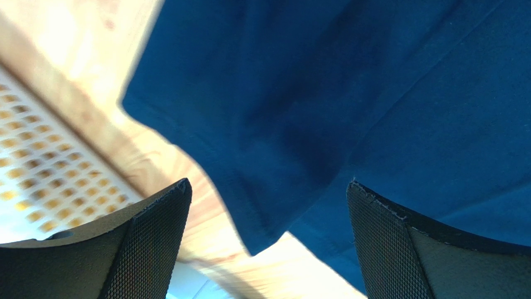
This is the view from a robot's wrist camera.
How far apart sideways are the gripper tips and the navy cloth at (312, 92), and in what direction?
Right by 1 inch.
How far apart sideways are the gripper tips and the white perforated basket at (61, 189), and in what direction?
Left by 6 inches.
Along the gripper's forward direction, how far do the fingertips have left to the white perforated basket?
1 inch.
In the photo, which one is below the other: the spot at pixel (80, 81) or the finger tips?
In the photo, the finger tips are below the spot at pixel (80, 81).
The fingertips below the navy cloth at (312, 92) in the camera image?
Yes.
